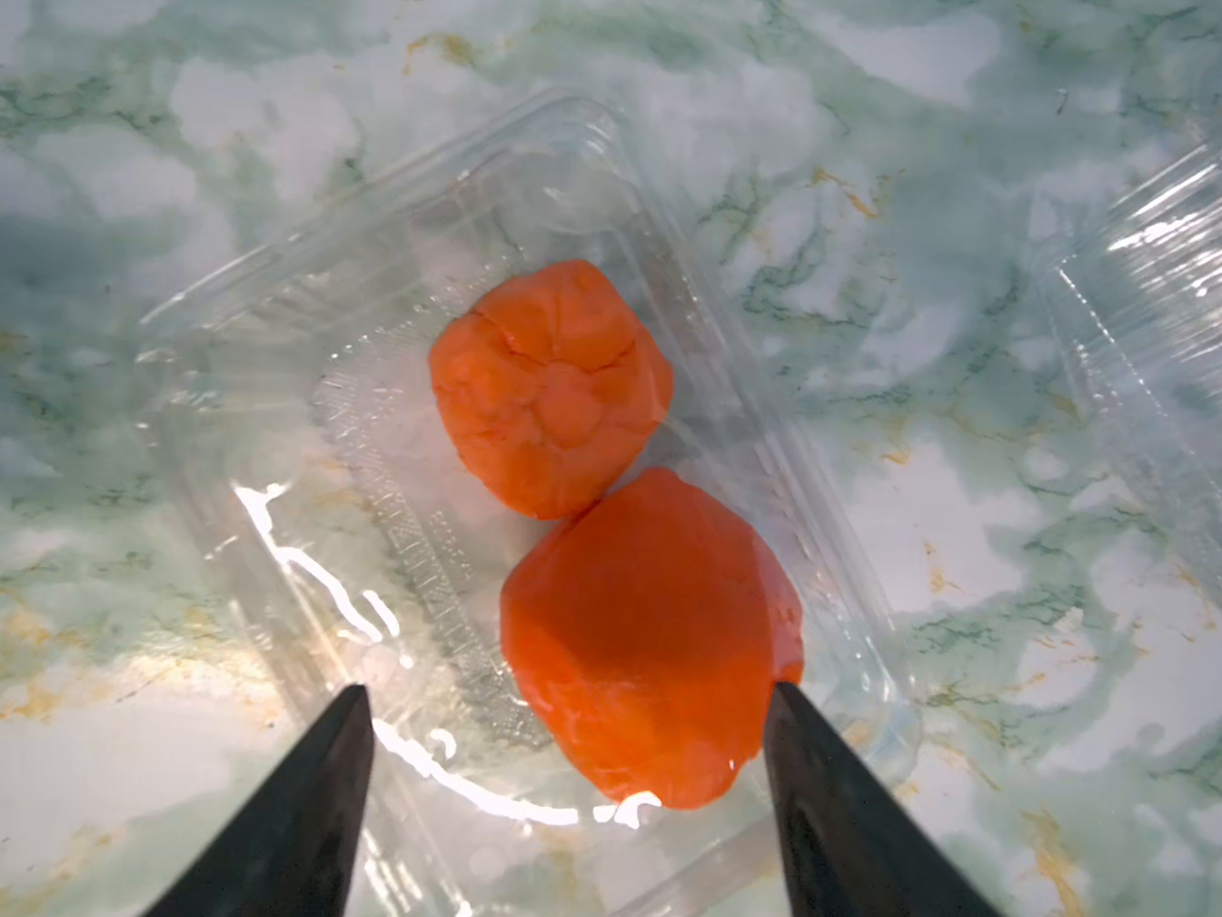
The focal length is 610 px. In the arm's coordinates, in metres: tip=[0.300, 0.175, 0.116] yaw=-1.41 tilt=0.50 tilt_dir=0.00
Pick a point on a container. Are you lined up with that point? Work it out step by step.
Container: at (358, 543)
Going straight down, the gripper lands at: (537, 614)
Gap right in the picture ~ -0.055 m
Gap up in the picture ~ 0.001 m
Picture right, in the arm's axes = (cos(yaw), sin(yaw)) = (cos(-1.41), sin(-1.41)) = (0.160, -0.987)
Picture up, in the arm's axes = (-sin(yaw), cos(yaw)) = (0.987, 0.160)
Move = gap right * picture right + gap up * picture up = -0.055 * (0.160, -0.987) + 0.001 * (0.987, 0.160) = (-0.008, 0.054) m
Target = tip + move = (0.300, 0.175) + (-0.008, 0.054) = (0.292, 0.229) m
Length of the move = sqrt((-0.008)**2 + 0.054**2) = 0.055 m
Lined up (within 0.02 m)? 0.055 >= 0.02, so no
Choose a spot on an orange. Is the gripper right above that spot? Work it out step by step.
Orange: at (649, 603)
Going straight down, the gripper lands at: (537, 614)
Gap right in the picture ~ 0.026 m
Gap up in the picture ~ 0.003 m
Picture right, in the arm's axes = (cos(yaw), sin(yaw)) = (cos(-1.41), sin(-1.41)) = (0.160, -0.987)
Picture up, in the arm's axes = (-sin(yaw), cos(yaw)) = (0.987, 0.160)
Move = gap right * picture right + gap up * picture up = 0.026 * (0.160, -0.987) + 0.003 * (0.987, 0.160) = (0.007, -0.025) m
Target = tip + move = (0.300, 0.175) + (0.007, -0.025) = (0.307, 0.150) m
Length of the move = sqrt(0.007**2 + (-0.025)**2) = 0.026 m
Lined up (within 0.02 m)? 0.026 >= 0.02, so no
